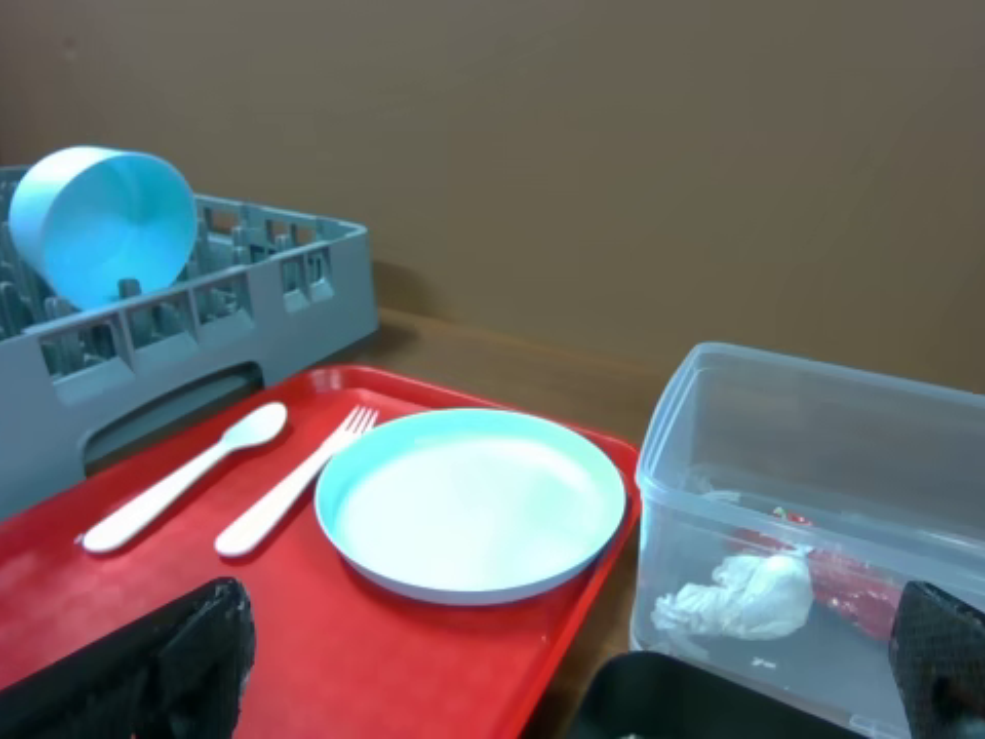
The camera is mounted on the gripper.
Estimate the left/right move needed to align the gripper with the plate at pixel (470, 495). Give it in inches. Left 2.6 inches.
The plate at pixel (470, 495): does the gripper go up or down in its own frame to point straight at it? Down.
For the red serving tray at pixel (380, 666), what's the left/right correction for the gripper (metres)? Left 0.088 metres.
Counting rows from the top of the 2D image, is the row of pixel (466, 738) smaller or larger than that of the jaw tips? Larger.
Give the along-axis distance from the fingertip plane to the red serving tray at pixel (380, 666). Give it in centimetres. About 14.5 centimetres.
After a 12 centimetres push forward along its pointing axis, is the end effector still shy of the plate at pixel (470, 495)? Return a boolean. True
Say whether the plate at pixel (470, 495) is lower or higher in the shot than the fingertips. Higher.
